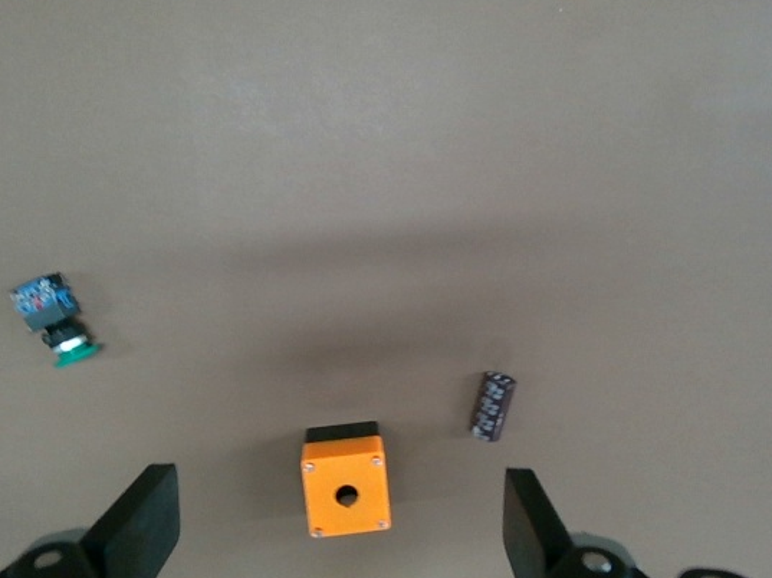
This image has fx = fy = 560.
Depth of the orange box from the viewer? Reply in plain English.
Seen from the camera, the orange box lies at a depth of 0.493 metres.
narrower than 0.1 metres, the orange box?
Yes
